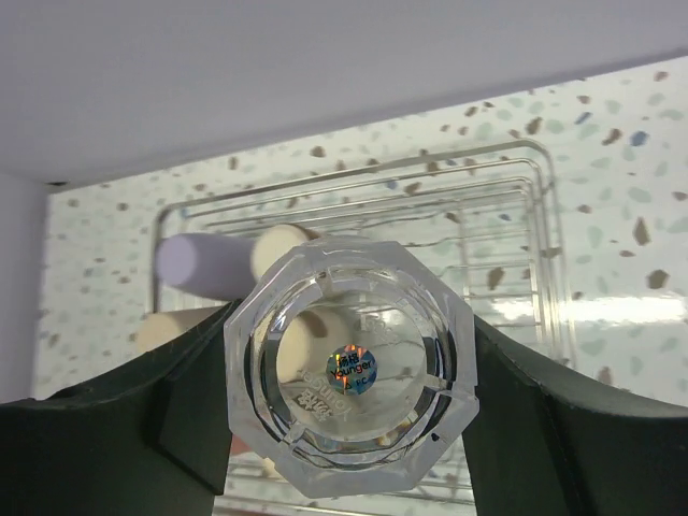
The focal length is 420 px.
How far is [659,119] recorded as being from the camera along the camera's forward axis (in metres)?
0.40

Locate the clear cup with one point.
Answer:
(350, 366)

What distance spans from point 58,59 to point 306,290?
43.9cm

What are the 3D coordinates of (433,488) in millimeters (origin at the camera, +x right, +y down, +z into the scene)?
(82, 227, 425)

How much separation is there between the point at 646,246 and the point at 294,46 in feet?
1.23

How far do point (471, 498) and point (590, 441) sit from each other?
0.41m

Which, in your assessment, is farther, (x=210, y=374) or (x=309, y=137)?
(x=309, y=137)

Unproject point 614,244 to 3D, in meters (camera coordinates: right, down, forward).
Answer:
(0.247, -0.019, 0.396)

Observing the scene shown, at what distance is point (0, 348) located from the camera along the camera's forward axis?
0.65 meters

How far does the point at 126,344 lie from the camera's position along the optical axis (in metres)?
0.60

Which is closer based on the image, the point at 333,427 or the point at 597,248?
the point at 333,427

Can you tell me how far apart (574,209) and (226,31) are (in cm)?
36.4

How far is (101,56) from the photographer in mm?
397

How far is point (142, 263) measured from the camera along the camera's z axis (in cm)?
61.1

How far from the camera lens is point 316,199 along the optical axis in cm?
52.0

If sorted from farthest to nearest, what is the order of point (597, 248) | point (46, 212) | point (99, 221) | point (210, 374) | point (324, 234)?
1. point (46, 212)
2. point (99, 221)
3. point (324, 234)
4. point (597, 248)
5. point (210, 374)

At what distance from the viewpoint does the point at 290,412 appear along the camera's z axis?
0.12 meters

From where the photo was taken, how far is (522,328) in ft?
1.36
